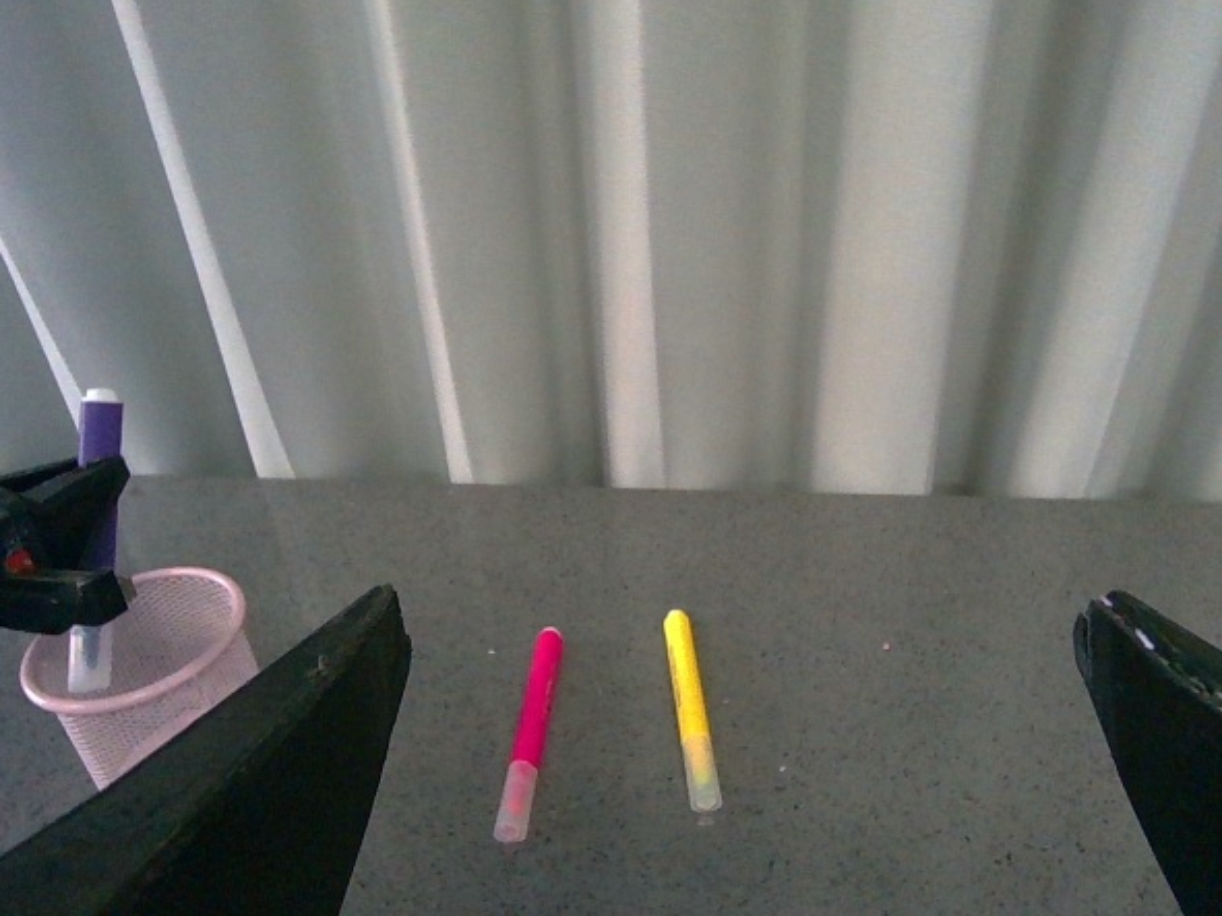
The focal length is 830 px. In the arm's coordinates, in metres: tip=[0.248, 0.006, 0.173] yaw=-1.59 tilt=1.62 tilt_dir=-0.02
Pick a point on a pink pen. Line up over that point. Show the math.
Pink pen: at (530, 735)
Where the gripper would land: below the image
Offset right in the image ≈ -0.086 m
Offset up in the image ≈ 0.229 m
Image right, in the arm's axes = (cos(yaw), sin(yaw)) = (cos(-1.59), sin(-1.59)) = (-0.019, -1.000)
Image up, in the arm's axes = (-sin(yaw), cos(yaw)) = (1.000, -0.019)
Move = offset right · image right + offset up · image up = -0.086 · (-0.019, -1.000) + 0.229 · (1.000, -0.019) = (0.231, 0.082) m
Target = tip + move = (0.248, 0.006) + (0.231, 0.082) = (0.479, 0.088) m
Distance to move = √(0.231² + 0.082²) = 0.245 m
Lined up already (within 0.02 m)? 0.245 ≥ 0.02, so no
